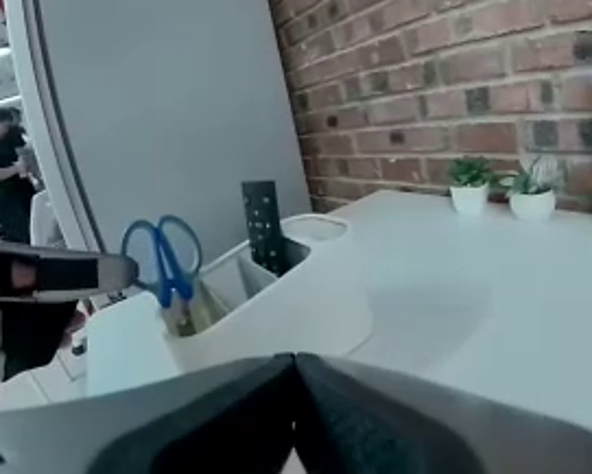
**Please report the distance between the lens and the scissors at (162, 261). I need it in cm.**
roughly 25.8 centimetres

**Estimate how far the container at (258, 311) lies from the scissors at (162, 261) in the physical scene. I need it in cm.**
roughly 9.1 centimetres

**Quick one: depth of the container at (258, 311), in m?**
roughly 0.232 metres

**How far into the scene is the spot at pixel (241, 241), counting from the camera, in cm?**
roughly 75.3 centimetres

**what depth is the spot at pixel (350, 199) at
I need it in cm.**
roughly 82.6 centimetres

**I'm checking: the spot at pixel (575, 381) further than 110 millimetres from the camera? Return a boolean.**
true

